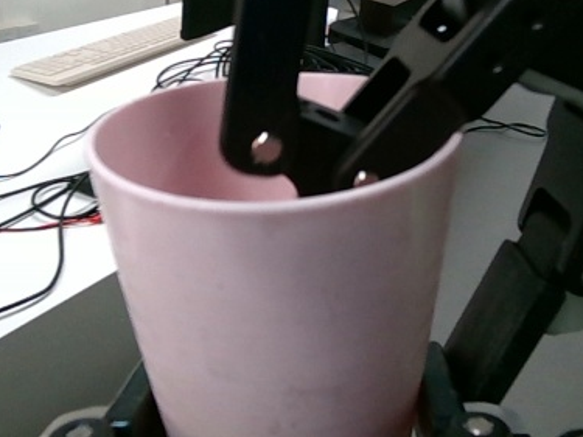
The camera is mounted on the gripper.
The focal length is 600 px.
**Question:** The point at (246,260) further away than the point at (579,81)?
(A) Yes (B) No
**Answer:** (B) No

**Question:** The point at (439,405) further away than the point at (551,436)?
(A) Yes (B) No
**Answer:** (B) No

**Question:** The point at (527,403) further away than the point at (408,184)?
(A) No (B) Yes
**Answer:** (B) Yes

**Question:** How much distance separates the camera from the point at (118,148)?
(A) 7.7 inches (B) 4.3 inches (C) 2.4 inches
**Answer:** (B) 4.3 inches

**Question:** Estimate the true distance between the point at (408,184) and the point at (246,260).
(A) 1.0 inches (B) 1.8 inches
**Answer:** (A) 1.0 inches

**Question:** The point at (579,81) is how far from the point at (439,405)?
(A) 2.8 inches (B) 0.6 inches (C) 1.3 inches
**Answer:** (A) 2.8 inches

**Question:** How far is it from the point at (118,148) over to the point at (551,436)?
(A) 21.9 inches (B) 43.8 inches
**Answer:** (A) 21.9 inches

